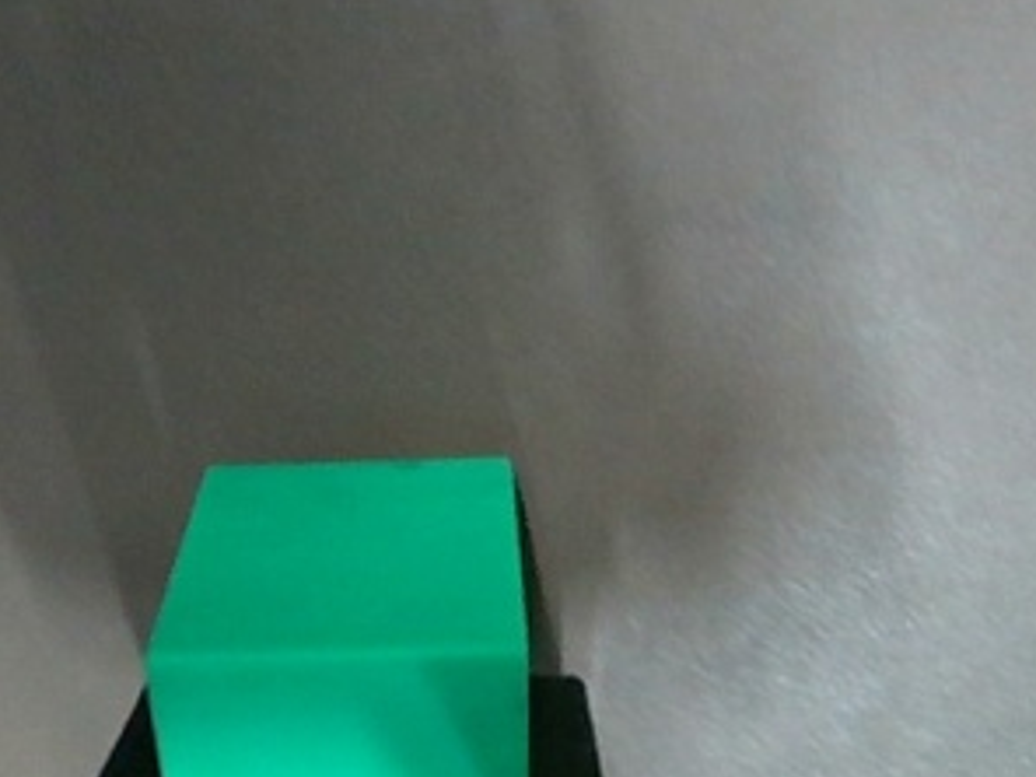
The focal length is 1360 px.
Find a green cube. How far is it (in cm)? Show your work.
Location: (341, 652)
Opposite edges: (153, 706), (527, 694)
Apparent span = sqrt((527 - 153)^2 + (706 - 694)^2) = 374 px
Physical span ≈ 3.5 cm
Depth = focal length * physical span / apparent span = 1360 * 3.5 / 374 = 12.7 cm
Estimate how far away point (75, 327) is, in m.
0.160
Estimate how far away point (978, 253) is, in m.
0.150
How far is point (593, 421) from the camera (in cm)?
15.8
